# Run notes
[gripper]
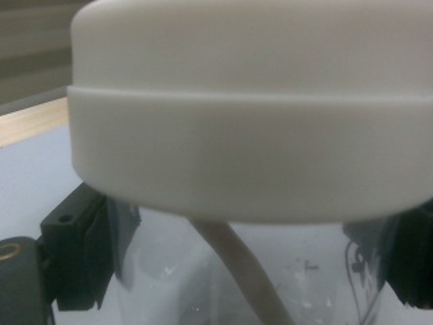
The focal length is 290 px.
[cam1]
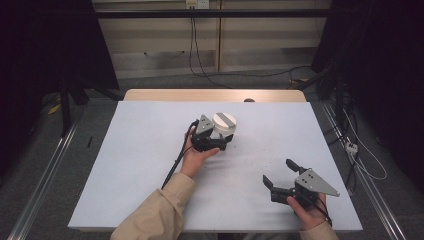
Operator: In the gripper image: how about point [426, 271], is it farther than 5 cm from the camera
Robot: Yes.
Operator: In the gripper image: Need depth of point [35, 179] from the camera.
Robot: About 19.8 cm.
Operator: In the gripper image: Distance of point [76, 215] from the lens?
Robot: About 6.7 cm.
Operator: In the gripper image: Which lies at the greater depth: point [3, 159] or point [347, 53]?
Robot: Point [3, 159].
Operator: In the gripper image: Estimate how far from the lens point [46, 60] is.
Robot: About 123.6 cm.
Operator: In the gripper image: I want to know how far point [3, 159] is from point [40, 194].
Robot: About 5.6 cm.
